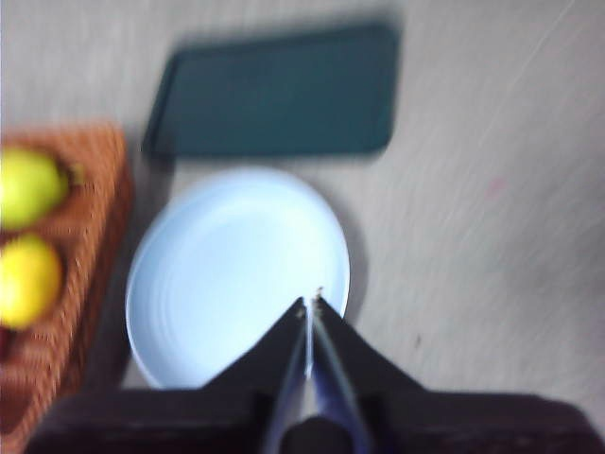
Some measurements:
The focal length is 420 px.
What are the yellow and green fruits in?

A brown basket

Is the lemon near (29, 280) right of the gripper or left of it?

left

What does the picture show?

A robot gripper over a grey surface with a pale round plate, a dark green tray and a brown basket holding yellow and green fruit.

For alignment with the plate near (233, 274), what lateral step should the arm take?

left 68 millimeters

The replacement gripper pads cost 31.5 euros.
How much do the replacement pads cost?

They cost 31.5 euros.

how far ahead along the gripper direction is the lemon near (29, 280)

241 millimeters

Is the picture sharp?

No, it's blurry

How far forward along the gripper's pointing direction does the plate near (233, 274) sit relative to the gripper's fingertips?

229 millimeters

